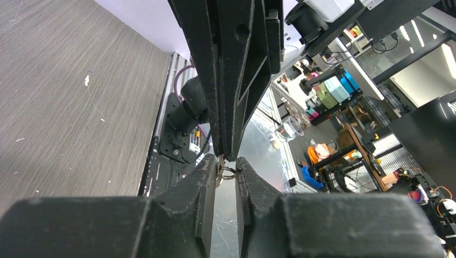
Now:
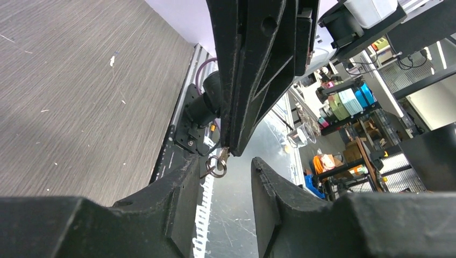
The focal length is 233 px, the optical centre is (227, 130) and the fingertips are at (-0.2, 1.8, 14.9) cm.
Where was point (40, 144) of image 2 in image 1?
[18, 174]
